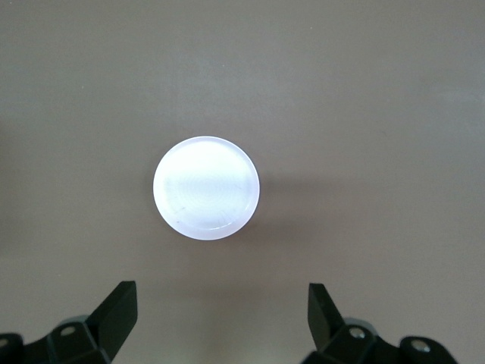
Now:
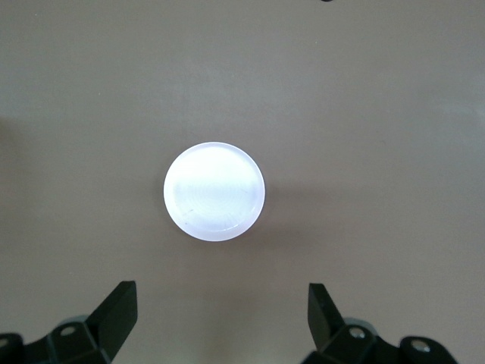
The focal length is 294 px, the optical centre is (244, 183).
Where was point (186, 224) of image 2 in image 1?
[177, 222]
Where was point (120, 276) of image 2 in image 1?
[110, 277]
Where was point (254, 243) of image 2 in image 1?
[249, 241]
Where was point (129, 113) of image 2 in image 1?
[115, 107]
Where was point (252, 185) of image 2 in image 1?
[246, 180]
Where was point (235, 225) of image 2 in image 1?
[229, 223]
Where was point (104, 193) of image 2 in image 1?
[92, 192]
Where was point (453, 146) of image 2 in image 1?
[457, 136]
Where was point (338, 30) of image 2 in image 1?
[334, 15]
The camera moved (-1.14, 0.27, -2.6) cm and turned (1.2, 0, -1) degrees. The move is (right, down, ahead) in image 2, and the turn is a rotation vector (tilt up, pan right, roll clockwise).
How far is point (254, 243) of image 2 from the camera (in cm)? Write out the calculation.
Same point in image 1: (249, 241)
Lens distortion: small
Without the rotation = (249, 241) rotated by (-1.2, 0, 1) degrees = (248, 248)
Parallax in x = 248 − 254 = -6 px, too small to triangulate
Estimated depth ≈ 57.3 cm
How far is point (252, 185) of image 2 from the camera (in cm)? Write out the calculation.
Same point in image 1: (246, 180)
Lens distortion: small
Without the rotation = (246, 180) rotated by (-1.2, 0, 1) degrees = (246, 186)
Parallax in x = 246 − 252 = -6 px, too small to triangulate
Estimated depth ≈ 55.4 cm
